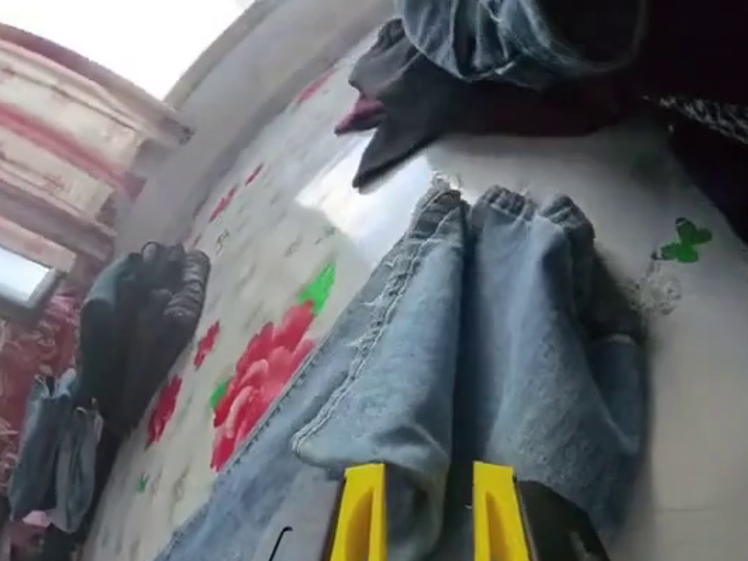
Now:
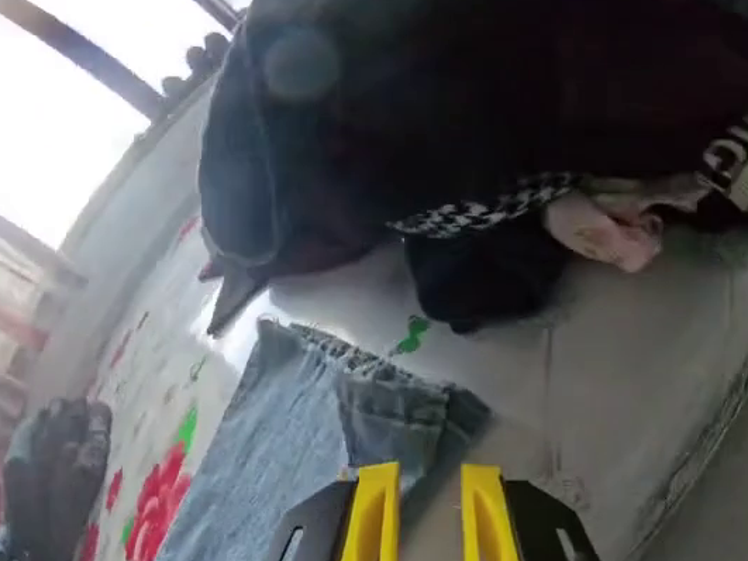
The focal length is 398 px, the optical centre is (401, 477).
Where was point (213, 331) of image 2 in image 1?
[359, 184]
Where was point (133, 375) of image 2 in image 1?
[240, 227]
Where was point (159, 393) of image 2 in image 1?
[276, 248]
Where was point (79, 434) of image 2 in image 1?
[172, 282]
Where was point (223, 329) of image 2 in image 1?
[372, 182]
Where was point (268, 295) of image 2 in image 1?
[440, 153]
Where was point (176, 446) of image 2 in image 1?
[300, 305]
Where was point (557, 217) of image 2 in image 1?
out of view
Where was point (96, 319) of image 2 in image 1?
[199, 170]
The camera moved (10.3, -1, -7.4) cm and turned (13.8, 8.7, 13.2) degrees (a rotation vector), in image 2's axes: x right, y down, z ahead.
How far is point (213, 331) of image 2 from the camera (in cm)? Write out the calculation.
Same point in image 1: (359, 184)
Lens distortion: too large to triangulate
Estimated depth ~ 56.5 cm
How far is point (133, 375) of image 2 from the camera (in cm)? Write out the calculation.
Same point in image 1: (240, 227)
Lens distortion: too large to triangulate
Estimated depth ~ 82.1 cm
